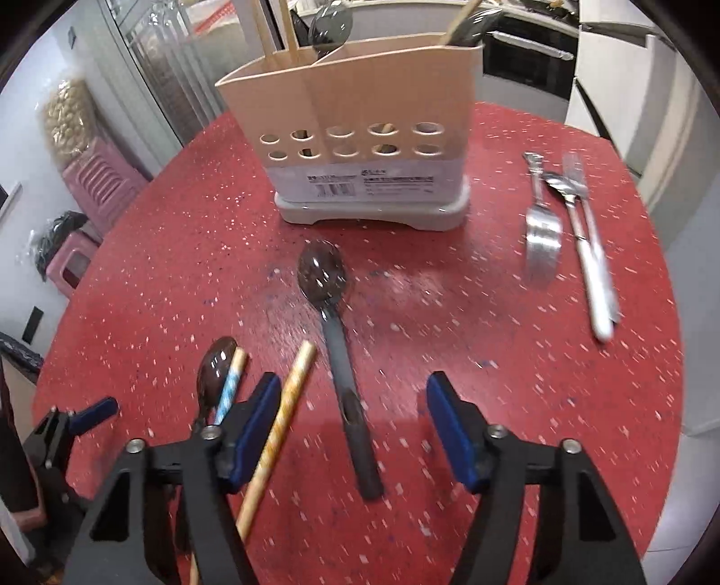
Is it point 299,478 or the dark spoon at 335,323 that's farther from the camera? the dark spoon at 335,323
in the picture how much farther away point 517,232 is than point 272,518 roughly 59 millimeters
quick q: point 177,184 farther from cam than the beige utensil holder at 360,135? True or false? true
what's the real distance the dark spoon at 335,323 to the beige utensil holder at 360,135 roughly 113 millimeters
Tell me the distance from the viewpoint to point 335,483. roughly 128 millimeters
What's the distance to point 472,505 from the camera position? roughly 108 millimeters
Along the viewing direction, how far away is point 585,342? roughly 132 millimeters
